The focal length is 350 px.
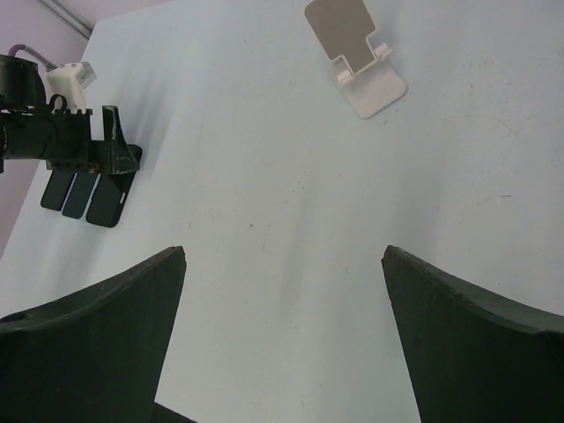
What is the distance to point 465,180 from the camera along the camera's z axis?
35.9 cm

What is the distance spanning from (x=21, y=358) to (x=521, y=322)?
0.302 ft

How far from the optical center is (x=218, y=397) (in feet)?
1.34

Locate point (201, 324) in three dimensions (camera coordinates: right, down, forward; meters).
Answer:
(-0.110, 0.144, 0.448)

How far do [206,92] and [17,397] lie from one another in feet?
1.87

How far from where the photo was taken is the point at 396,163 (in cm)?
39.7

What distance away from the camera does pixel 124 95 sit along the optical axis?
0.68 metres

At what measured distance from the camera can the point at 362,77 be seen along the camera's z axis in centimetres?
44.5

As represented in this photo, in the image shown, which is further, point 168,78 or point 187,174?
point 168,78

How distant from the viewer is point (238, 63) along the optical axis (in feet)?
1.85

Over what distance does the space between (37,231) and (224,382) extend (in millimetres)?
517

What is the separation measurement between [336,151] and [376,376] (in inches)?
10.28

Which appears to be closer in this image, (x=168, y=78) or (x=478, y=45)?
(x=478, y=45)

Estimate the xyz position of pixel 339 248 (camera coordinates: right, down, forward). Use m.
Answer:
(0.062, 0.040, 0.397)

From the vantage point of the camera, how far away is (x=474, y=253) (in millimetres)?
336

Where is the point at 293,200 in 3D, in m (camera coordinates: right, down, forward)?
(0.010, -0.018, 0.441)

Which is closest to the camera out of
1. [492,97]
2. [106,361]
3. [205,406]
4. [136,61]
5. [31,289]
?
[106,361]

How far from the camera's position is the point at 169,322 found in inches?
5.12

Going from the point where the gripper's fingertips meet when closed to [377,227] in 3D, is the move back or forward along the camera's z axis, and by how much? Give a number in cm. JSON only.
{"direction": "forward", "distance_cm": 23.5}

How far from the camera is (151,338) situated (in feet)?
0.37

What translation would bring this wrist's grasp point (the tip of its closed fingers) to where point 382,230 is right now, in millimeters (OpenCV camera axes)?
(108, 1, 232)

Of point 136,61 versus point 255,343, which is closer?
point 255,343

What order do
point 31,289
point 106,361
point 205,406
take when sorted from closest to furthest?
point 106,361
point 205,406
point 31,289

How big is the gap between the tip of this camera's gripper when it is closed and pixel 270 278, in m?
0.28

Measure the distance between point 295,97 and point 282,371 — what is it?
1.176 ft

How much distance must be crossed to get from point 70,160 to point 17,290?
12.79 inches

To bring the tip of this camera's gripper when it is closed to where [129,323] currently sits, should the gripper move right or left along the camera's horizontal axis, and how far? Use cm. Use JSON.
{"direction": "left", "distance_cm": 4.3}
